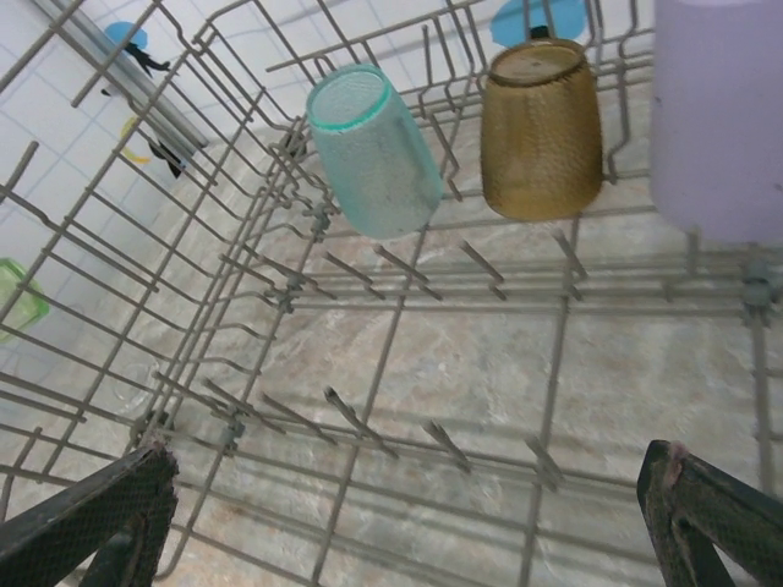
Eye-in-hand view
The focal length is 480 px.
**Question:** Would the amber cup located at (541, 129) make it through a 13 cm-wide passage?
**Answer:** yep

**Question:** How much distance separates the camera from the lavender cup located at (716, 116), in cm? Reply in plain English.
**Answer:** 18.4 cm.

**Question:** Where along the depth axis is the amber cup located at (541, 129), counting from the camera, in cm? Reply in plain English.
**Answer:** 24.4 cm from the camera.

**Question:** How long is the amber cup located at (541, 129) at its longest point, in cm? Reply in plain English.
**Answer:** Probably 9.7 cm.

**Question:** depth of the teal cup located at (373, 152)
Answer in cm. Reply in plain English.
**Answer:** Estimated at 28.7 cm.

